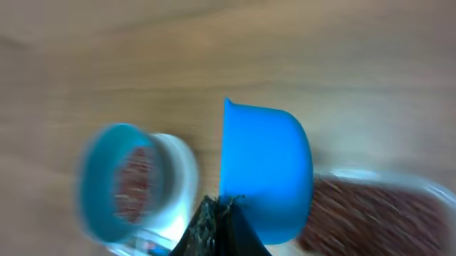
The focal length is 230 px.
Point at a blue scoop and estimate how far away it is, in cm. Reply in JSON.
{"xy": [266, 157], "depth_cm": 10.8}
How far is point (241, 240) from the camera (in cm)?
6.1
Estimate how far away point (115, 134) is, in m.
0.36
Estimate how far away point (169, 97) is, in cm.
45.1
